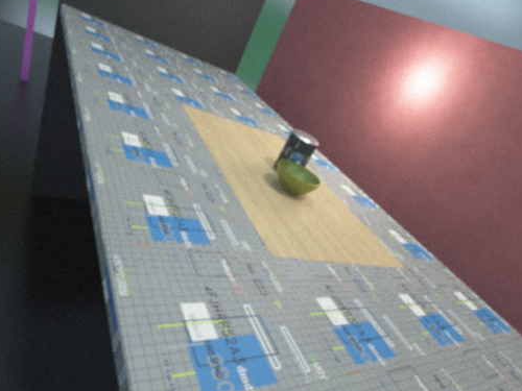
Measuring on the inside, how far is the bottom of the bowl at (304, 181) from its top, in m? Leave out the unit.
0.050
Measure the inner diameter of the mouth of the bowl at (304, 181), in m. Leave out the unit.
0.104
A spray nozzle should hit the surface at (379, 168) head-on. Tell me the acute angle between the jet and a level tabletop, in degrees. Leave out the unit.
0
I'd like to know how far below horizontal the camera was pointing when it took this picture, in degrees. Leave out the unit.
23
